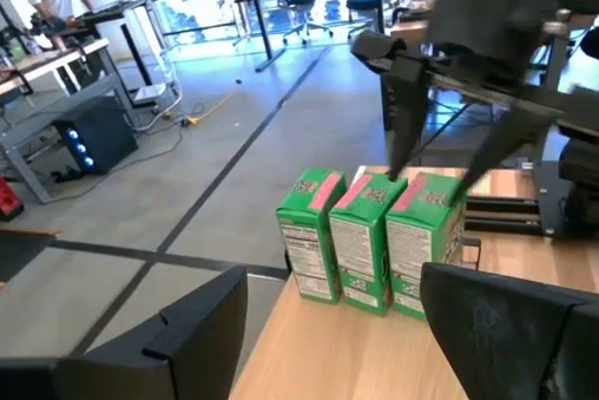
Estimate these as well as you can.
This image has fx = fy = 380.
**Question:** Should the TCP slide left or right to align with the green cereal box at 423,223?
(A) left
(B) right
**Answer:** (B) right

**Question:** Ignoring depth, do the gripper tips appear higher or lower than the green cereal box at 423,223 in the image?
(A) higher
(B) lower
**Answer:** (B) lower

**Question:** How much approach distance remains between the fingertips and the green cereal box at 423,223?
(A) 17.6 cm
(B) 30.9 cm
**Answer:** (A) 17.6 cm

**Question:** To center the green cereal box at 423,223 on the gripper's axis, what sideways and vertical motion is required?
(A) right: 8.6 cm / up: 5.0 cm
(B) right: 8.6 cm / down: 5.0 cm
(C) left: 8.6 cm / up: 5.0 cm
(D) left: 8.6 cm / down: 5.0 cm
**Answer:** (B) right: 8.6 cm / down: 5.0 cm

